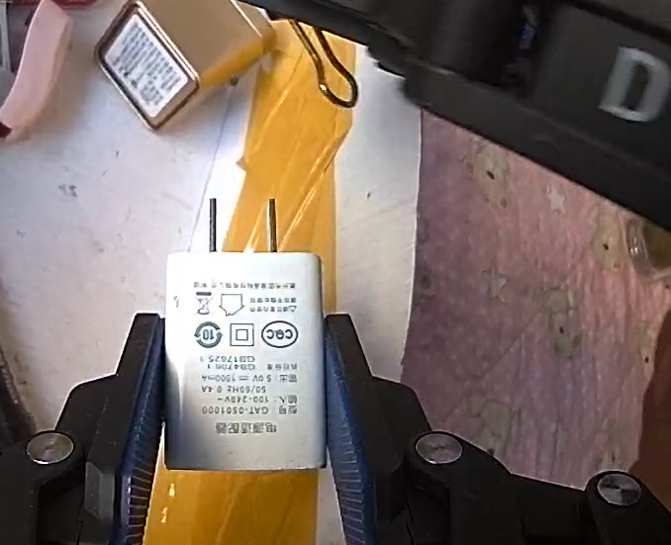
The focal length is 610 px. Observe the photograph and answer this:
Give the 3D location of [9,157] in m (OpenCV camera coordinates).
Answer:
(-0.120, -0.040, 0.201)

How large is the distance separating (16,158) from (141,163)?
0.053 m

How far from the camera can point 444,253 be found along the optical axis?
0.356 meters

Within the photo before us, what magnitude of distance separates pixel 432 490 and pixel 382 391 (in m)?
0.025

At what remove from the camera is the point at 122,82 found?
0.761 feet

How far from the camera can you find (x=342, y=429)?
9.7cm

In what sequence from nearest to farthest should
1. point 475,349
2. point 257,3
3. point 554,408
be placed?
point 257,3
point 475,349
point 554,408

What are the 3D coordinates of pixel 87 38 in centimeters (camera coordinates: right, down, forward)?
(-10.5, -9.9, 23.1)

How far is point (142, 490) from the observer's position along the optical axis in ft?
0.280

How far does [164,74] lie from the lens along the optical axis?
21.8cm

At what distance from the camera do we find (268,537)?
0.143m

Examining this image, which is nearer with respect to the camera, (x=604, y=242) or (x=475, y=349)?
(x=475, y=349)

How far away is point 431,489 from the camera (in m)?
0.081

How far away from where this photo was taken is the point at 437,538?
0.247ft

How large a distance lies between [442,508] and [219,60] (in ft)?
0.625

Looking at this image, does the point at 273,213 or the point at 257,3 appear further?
the point at 273,213

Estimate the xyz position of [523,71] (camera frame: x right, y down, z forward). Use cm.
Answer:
(1.5, -1.5, 4.6)

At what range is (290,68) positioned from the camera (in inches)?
9.56

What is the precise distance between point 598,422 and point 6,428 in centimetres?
41.9

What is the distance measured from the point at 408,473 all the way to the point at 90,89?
8.24 inches

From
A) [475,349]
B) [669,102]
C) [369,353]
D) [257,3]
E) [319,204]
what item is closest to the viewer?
[669,102]

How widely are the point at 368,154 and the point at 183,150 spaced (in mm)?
107

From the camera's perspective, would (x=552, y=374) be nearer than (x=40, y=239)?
No
